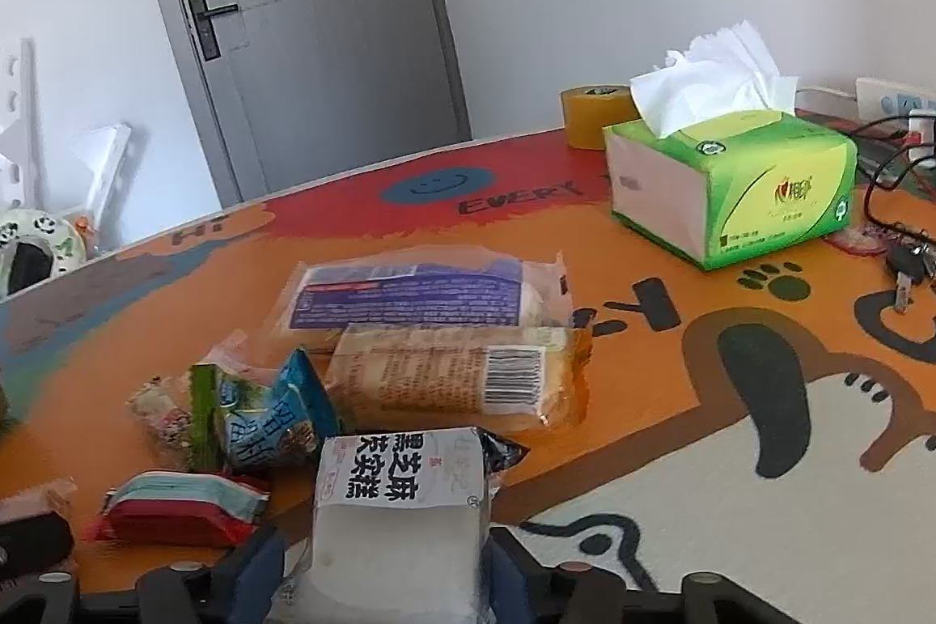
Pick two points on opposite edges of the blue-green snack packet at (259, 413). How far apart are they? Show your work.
Physical span: about 5.0 cm
Opposite edges: (192, 424), (330, 402)
Span in pixels = sqrt((330 - 192)^2 + (424 - 402)^2) = 140 px
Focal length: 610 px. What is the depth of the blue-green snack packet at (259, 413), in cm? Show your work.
Distance = focal length * physical span / span in pixels = 610 * 5.0 / 140 = 21.8 cm
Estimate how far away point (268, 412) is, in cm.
20.6
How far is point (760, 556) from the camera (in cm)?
14.6
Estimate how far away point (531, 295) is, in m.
0.24
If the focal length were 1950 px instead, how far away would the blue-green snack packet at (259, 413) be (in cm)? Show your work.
Distance = focal length * physical span / span in pixels = 1950 * 5.0 / 140 = 69.6 cm
